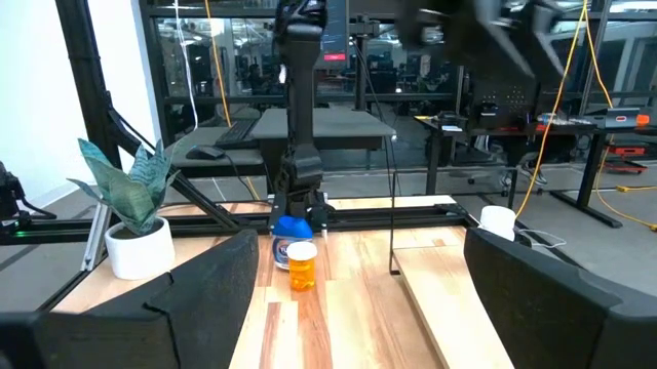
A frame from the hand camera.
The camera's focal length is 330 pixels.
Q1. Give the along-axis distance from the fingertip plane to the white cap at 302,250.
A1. ~35.0 cm

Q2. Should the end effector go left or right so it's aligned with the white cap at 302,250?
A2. Left

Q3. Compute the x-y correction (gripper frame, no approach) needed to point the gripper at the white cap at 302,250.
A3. Left: 6.2 cm / down: 22.0 cm

